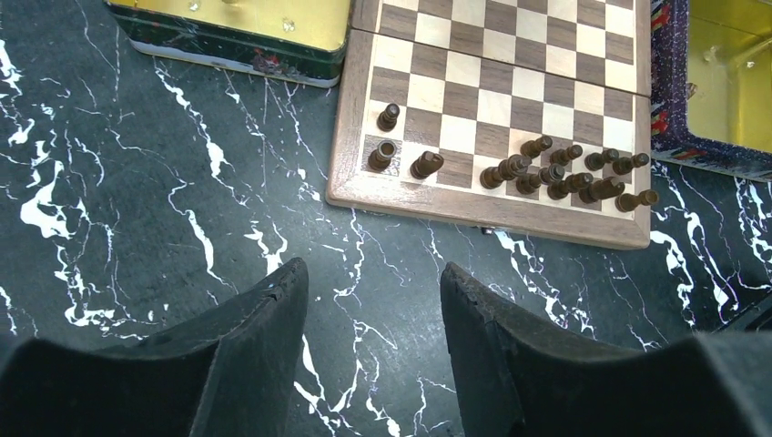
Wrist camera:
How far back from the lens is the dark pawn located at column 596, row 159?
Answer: 33.8 cm.
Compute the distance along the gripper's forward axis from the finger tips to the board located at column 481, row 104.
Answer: 20.8 cm.
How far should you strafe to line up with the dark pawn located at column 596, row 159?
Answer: Right 19.1 cm.
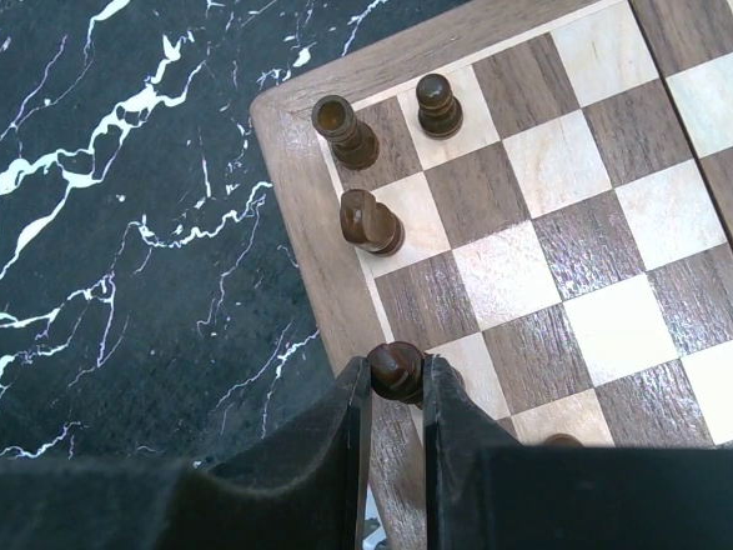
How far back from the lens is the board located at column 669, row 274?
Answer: 18.1 cm.
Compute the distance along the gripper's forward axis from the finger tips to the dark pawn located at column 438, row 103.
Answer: 7.8 cm.
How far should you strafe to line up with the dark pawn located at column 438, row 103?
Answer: Right 1.3 cm.
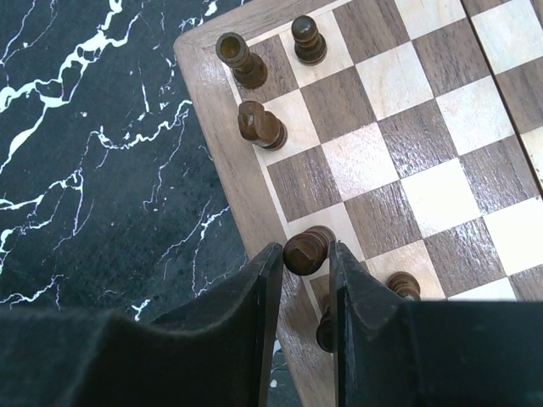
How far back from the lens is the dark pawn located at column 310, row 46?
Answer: 16.9 cm.
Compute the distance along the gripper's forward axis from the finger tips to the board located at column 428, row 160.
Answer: 4.8 cm.
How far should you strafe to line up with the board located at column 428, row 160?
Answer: Right 5.9 cm.
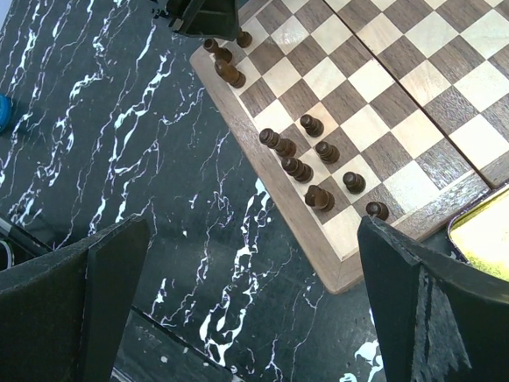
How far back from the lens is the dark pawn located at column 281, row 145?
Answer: 32.4 cm.
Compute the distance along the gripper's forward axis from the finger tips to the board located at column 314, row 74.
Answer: 21.0 cm.
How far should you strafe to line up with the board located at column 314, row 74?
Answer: Right 5.1 cm.
